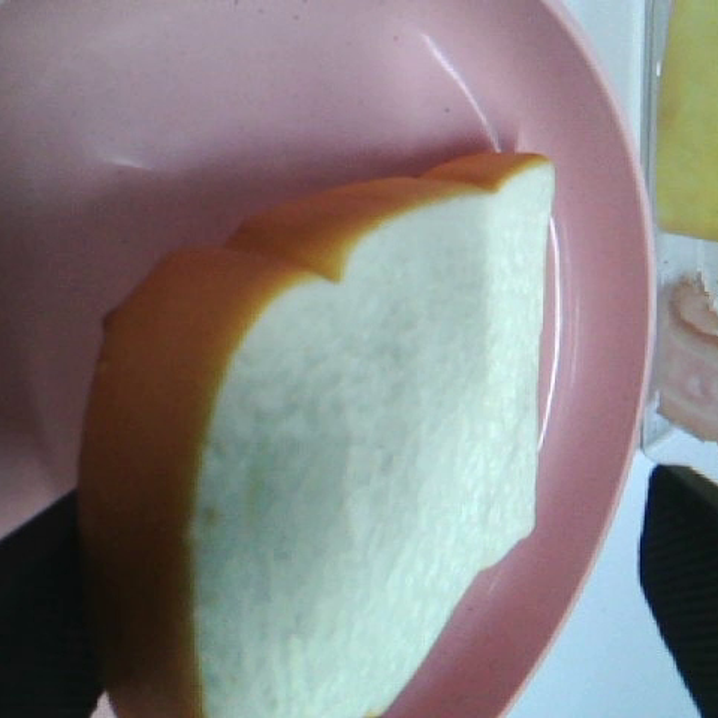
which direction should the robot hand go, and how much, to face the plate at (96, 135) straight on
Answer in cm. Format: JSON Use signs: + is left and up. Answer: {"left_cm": 5.0, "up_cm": 5.8}
